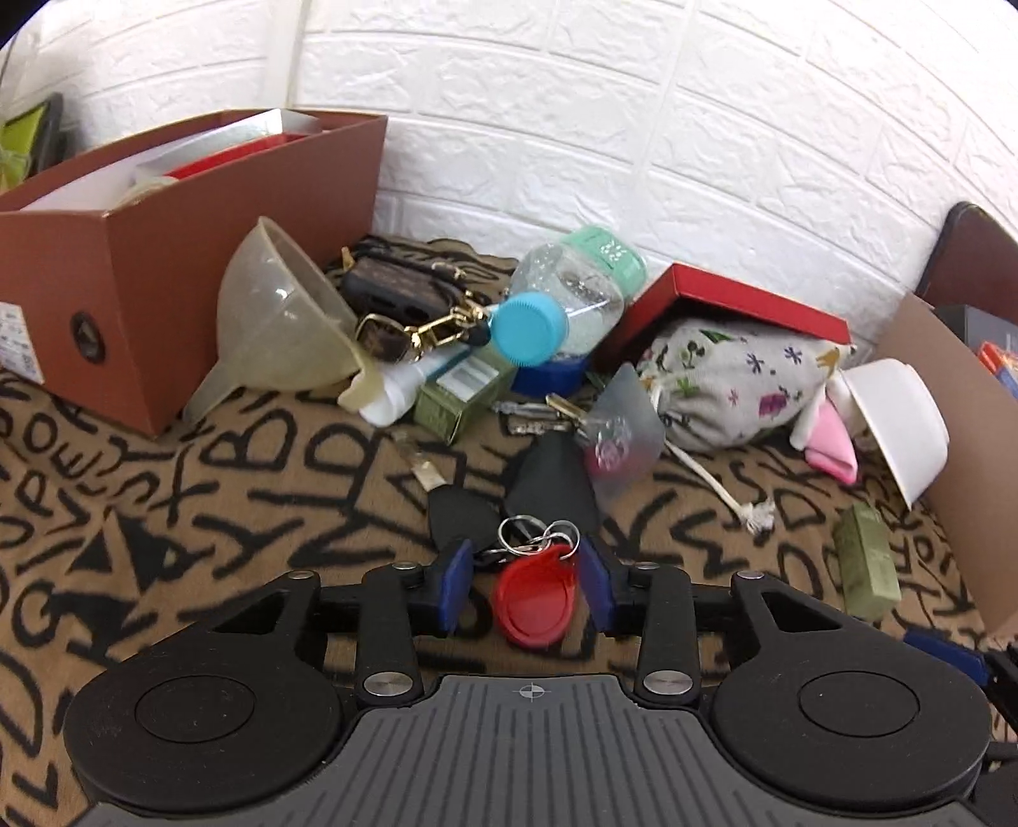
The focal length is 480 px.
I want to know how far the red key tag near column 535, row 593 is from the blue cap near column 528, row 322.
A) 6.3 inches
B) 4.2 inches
B
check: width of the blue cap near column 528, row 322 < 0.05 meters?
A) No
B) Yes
B
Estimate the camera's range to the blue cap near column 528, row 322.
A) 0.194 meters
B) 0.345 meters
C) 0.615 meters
A
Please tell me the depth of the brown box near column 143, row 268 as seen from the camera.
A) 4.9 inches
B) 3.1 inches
A
